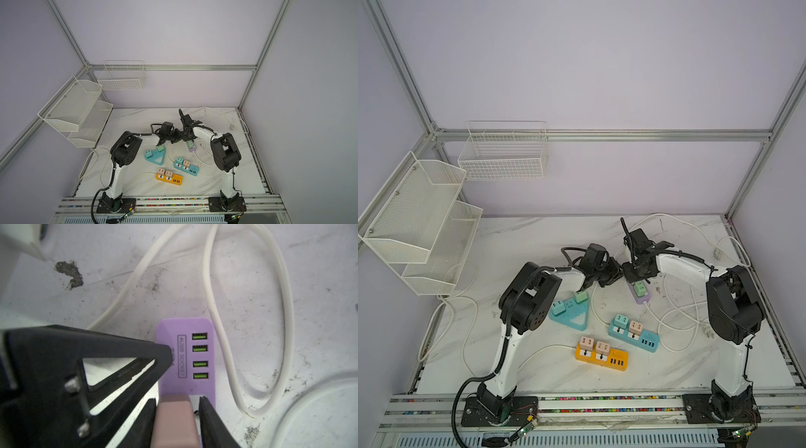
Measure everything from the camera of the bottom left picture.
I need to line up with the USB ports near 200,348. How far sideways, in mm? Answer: Looks like 20 mm to the right.
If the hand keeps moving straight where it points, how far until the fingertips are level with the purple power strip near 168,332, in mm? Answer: 28 mm or so.
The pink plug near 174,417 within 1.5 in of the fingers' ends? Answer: Yes
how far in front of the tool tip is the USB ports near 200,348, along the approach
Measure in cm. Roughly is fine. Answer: 2 cm along the approach axis.
